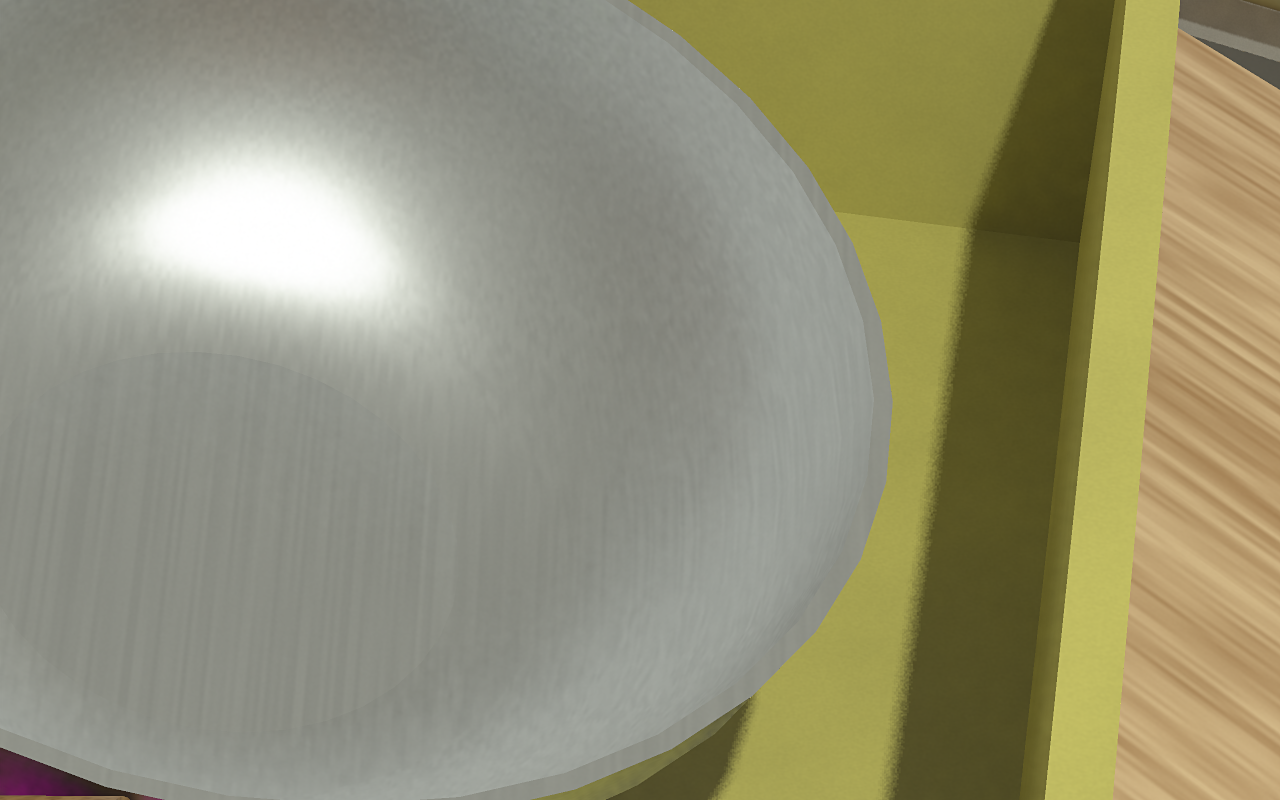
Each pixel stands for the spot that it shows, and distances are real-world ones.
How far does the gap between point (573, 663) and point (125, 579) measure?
72 millimetres

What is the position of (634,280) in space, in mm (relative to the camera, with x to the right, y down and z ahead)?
(-1, -20, 712)

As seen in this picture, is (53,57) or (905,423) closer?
(53,57)

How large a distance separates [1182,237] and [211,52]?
23.3 cm

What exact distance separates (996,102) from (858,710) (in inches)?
5.77

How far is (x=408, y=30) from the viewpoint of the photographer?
28.36 inches

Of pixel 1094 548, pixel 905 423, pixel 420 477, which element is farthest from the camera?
pixel 905 423

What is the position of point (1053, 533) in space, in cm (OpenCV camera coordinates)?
(7.1, 2.3, 73.8)

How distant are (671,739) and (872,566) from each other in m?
0.17

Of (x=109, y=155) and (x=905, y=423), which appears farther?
(x=905, y=423)

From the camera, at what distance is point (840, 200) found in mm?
857

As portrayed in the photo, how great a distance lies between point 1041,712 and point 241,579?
13.0cm

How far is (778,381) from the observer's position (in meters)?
0.69

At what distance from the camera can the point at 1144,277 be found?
65.5 centimetres

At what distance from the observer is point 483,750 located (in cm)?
66.3

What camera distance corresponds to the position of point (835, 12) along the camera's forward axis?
0.83 m

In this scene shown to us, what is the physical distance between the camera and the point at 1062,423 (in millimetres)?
787

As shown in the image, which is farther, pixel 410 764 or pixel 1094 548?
pixel 410 764

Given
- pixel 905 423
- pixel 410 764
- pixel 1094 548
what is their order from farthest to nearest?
pixel 905 423
pixel 410 764
pixel 1094 548

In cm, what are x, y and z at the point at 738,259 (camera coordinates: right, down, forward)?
(1.6, -2.3, 70.1)

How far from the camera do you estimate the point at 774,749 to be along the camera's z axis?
2.424 feet

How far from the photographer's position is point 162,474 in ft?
2.28

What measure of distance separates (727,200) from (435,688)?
9.5 centimetres
